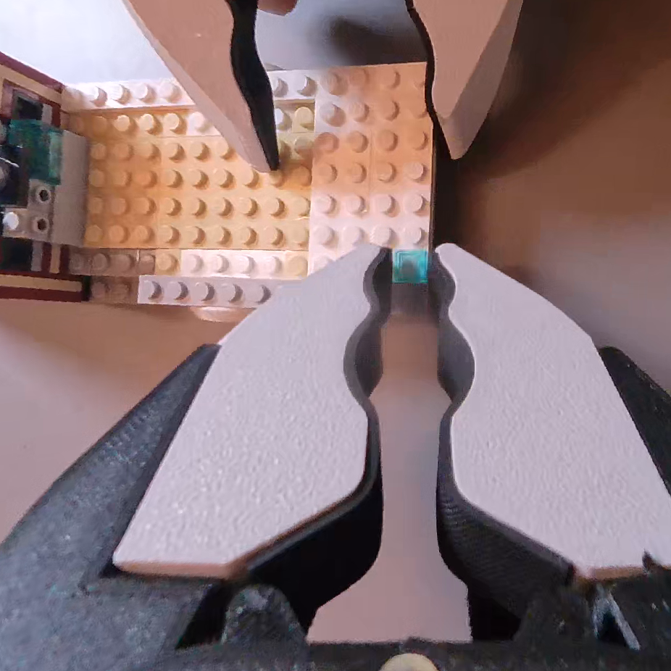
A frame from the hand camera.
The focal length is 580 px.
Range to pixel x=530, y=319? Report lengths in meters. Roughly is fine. About 0.10 m.
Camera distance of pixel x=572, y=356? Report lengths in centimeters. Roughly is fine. About 9 cm.
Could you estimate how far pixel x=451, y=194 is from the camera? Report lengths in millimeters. About 163 mm.
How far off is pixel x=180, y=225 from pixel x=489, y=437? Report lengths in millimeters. About 123 mm.
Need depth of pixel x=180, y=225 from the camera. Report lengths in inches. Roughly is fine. About 7 in.
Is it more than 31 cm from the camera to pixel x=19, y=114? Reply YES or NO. NO.
